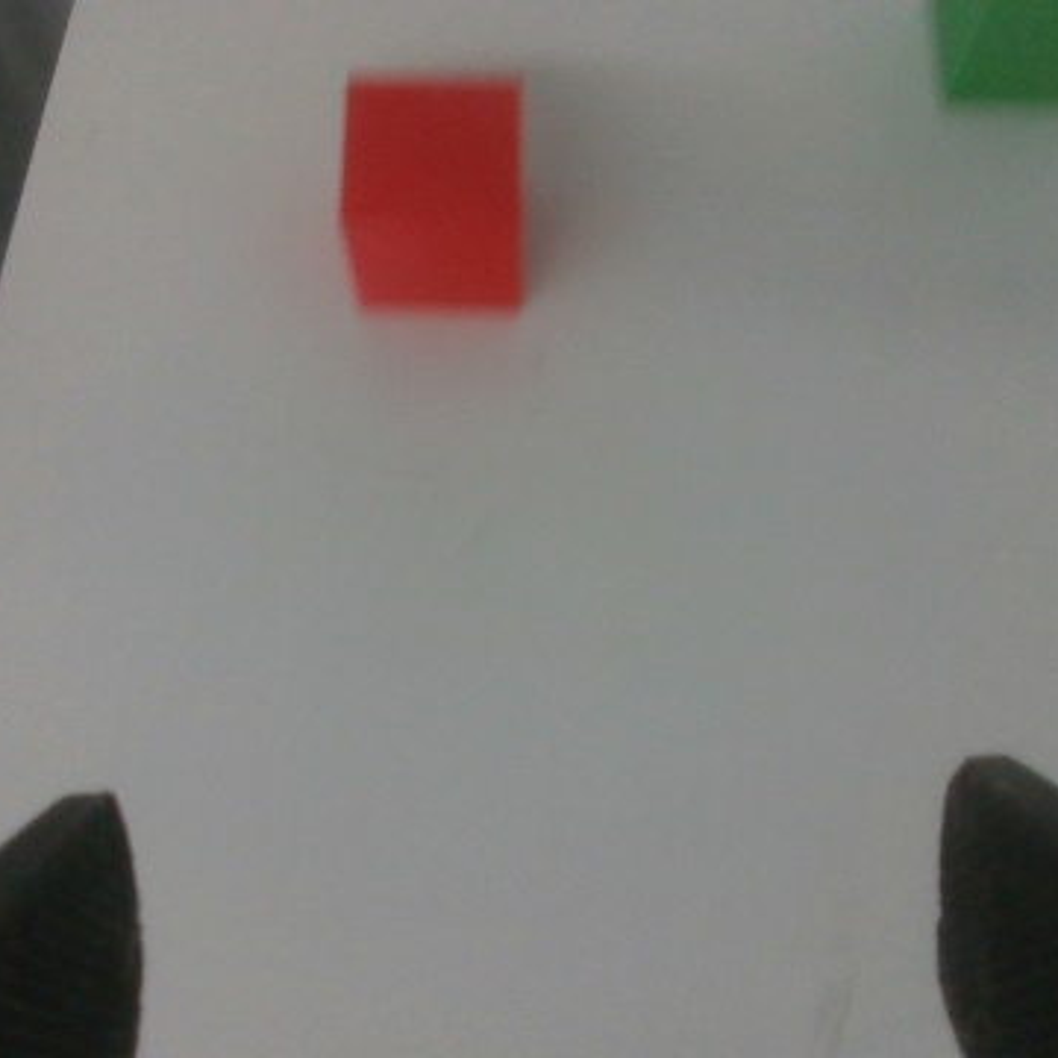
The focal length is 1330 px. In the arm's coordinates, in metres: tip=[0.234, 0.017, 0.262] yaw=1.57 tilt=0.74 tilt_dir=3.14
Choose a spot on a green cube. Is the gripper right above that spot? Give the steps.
Green cube: at (1027, 48)
Spot straight below the gripper: (554, 967)
Offset right in the picture ≈ 0.156 m
Offset up in the picture ≈ 0.256 m
Picture right, in the arm's axes = (cos(yaw), sin(yaw)) = (cos(1.57), sin(1.57)) = (0.001, 1.000)
Picture up, in the arm's axes = (-sin(yaw), cos(yaw)) = (-1.000, 0.001)
Move = offset right × picture right + offset up × picture up = 0.156 × (0.001, 1.000) + 0.256 × (-1.000, 0.001) = (-0.256, 0.156) m
Target = tip + move = (0.234, 0.017) + (-0.256, 0.156) = (-0.022, 0.173) m
Length of the move = √((-0.256)² + 0.156²) = 0.300 m
Lined up (within 0.02 m)? 0.300 ≥ 0.02, so no
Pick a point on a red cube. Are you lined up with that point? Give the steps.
Red cube: at (433, 130)
Spot straight below the gripper: (554, 967)
Offset right in the picture ≈ -0.021 m
Offset up in the picture ≈ 0.216 m
Picture right, in the arm's axes = (cos(yaw), sin(yaw)) = (cos(1.57), sin(1.57)) = (0.001, 1.000)
Picture up, in the arm's axes = (-sin(yaw), cos(yaw)) = (-1.000, 0.001)
Move = offset right × picture right + offset up × picture up = -0.021 × (0.001, 1.000) + 0.216 × (-1.000, 0.001) = (-0.216, -0.021) m
Target = tip + move = (0.234, 0.017) + (-0.216, -0.021) = (0.018, -0.004) m
Length of the move = √((-0.216)² + (-0.021)²) = 0.217 m
Lined up (within 0.02 m)? 0.217 ≥ 0.02, so no
